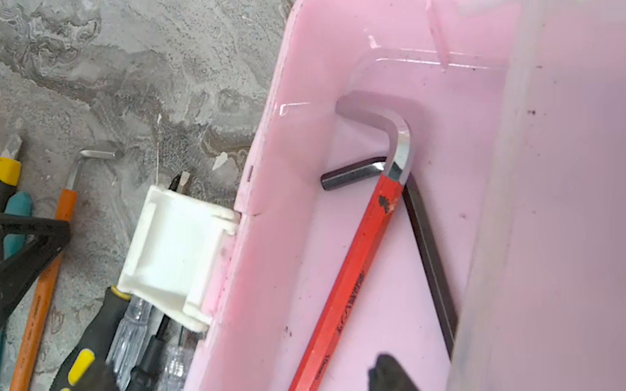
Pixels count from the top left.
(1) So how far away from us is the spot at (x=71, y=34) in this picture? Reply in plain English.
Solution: Its depth is about 37.2 centimeters.
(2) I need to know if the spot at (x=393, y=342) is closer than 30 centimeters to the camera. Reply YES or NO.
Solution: YES.
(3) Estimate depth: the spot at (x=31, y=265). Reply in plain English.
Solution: Around 29.1 centimeters.
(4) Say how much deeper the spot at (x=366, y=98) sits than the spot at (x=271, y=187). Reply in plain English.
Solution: 5.1 centimeters more distance.
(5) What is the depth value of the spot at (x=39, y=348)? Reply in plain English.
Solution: Estimated at 31.8 centimeters.
